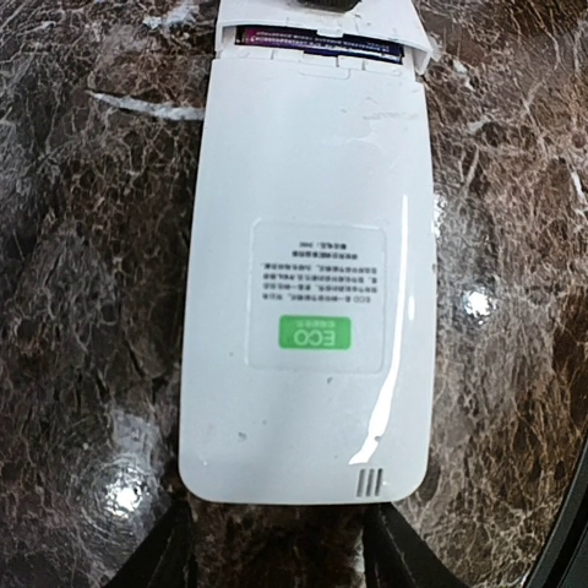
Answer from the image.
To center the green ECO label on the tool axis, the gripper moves 0.6 centimeters to the right and 4.6 centimeters up.
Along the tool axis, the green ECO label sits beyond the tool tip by 1.2 centimeters.
